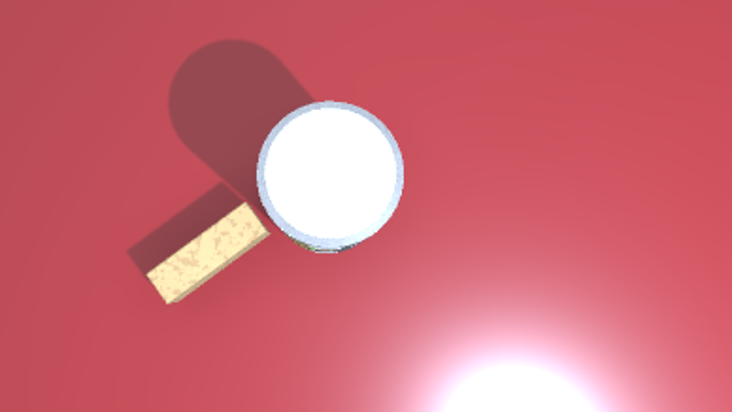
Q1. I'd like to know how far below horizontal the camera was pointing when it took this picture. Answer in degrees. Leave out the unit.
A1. 84

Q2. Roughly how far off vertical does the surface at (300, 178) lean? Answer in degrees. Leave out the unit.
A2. 90

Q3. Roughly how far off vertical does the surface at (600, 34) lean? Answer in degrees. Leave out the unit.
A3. 90

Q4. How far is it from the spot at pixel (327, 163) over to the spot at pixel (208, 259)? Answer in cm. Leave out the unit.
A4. 11.5

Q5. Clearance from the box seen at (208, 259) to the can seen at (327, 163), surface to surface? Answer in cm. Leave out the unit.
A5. 0.7

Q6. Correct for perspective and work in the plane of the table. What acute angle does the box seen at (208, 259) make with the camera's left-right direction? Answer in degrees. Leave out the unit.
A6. 37

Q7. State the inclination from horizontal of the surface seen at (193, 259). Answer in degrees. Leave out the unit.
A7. 0

